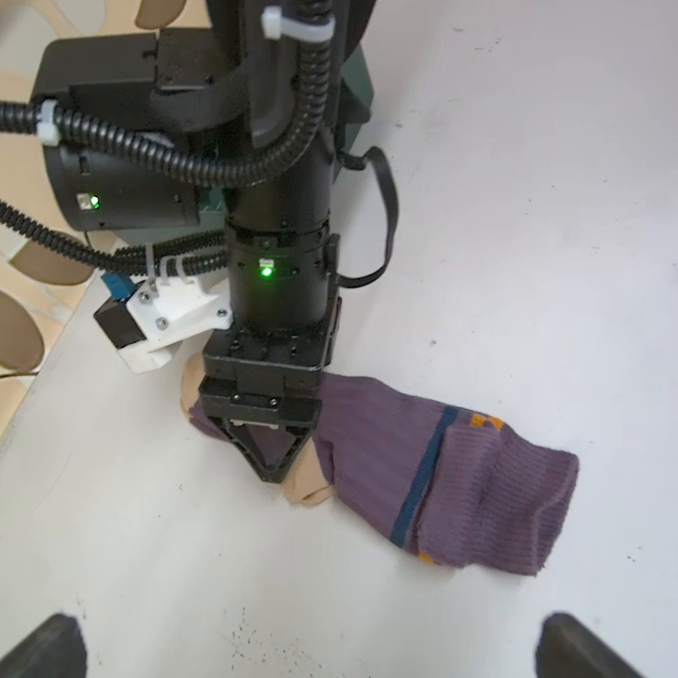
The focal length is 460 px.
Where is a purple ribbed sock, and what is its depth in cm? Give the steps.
Position in the image: (467, 496)
Edges: (409, 551), (456, 408)
Size in pixels = sqrt((456 - 409)**2 + (551 - 408)**2) = 151 px
True size ~ 8.8 cm
Depth = focal length * true size / size in pixels = 460 * 8.8 / 151 = 26.8 cm
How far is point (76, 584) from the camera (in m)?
0.410
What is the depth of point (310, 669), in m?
0.289
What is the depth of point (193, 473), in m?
0.398
